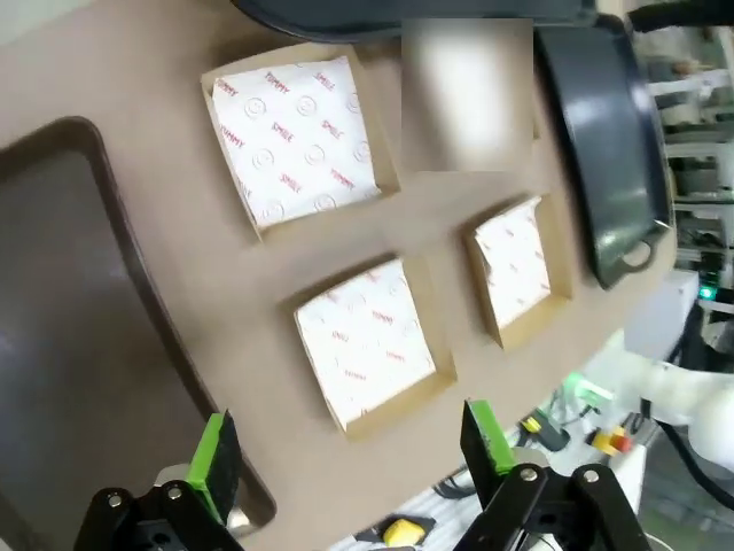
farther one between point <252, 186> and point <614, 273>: point <614, 273>
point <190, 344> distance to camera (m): 0.325
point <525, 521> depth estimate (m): 0.078
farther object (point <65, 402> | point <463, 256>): point <463, 256>
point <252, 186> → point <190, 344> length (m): 0.141
